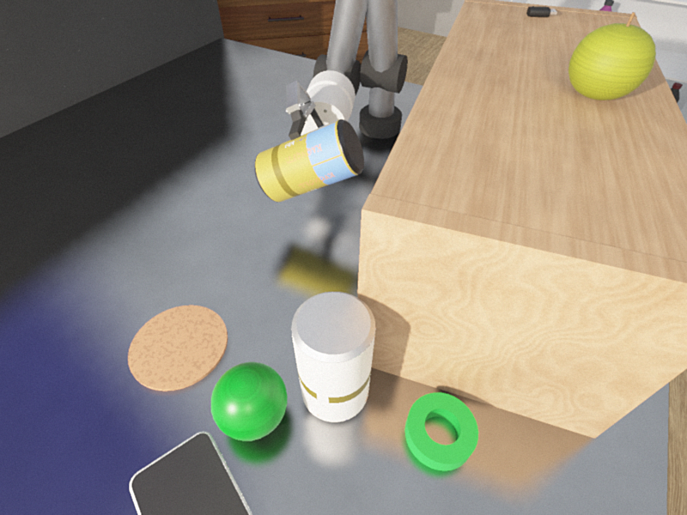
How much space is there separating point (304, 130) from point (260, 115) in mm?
265

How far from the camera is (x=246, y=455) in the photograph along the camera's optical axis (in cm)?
36.0

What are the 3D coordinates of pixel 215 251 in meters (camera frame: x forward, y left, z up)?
(0.532, 0.171, 0.007)

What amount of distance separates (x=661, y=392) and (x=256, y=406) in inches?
15.66

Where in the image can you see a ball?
[249,401]

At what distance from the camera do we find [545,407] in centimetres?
36.3

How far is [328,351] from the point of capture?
0.967 ft

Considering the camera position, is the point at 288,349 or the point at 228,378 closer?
the point at 228,378

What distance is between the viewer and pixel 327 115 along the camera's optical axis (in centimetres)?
54.5

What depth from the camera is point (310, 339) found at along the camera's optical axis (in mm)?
302

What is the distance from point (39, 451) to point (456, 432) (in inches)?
14.96

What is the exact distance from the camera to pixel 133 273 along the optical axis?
0.506 metres

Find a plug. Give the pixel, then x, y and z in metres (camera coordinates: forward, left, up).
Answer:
(540, 11), at (0.543, -0.267, 0.333)

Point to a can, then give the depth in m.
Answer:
(310, 161), 0.456 m

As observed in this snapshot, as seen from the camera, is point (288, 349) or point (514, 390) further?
point (288, 349)

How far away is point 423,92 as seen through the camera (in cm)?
39.2

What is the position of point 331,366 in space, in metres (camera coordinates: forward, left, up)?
(0.298, 0.009, -0.081)

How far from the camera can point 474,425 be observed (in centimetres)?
36.0

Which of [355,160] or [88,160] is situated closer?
[355,160]

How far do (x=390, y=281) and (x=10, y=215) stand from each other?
1.936 ft
